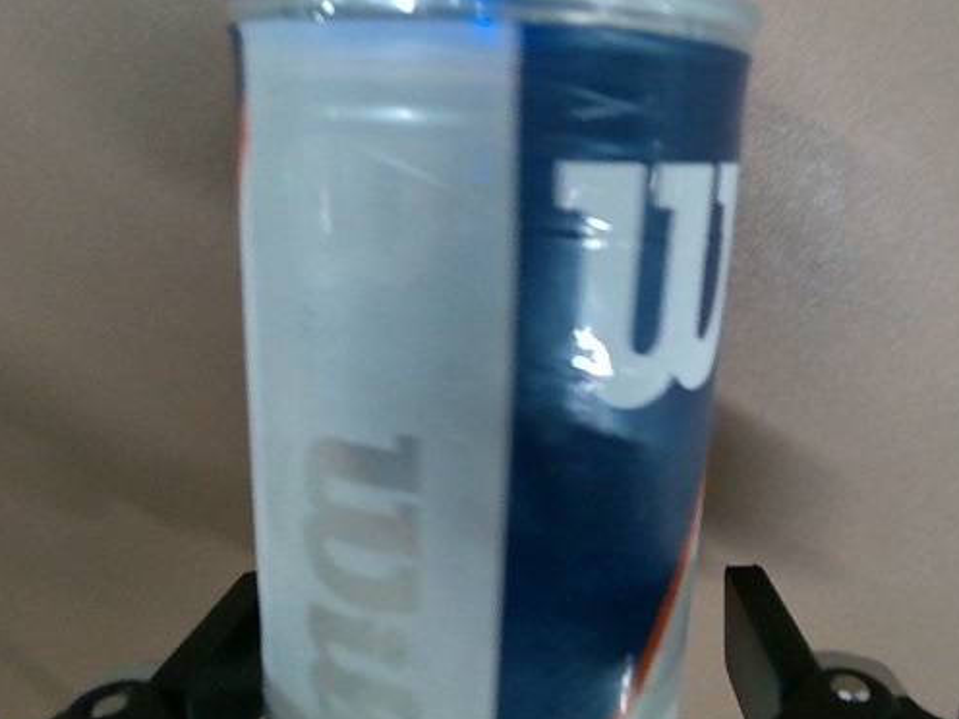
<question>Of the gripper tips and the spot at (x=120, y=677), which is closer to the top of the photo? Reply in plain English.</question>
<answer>The gripper tips are nearer the top of the photo than the spot at (x=120, y=677).</answer>
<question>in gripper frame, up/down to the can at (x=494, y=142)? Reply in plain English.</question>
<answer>The gripper-frame vertical offset from the gripper line to the can comes out to 3.4 in up.</answer>
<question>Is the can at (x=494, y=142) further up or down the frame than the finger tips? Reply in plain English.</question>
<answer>The can at (x=494, y=142) is further up in the frame.</answer>
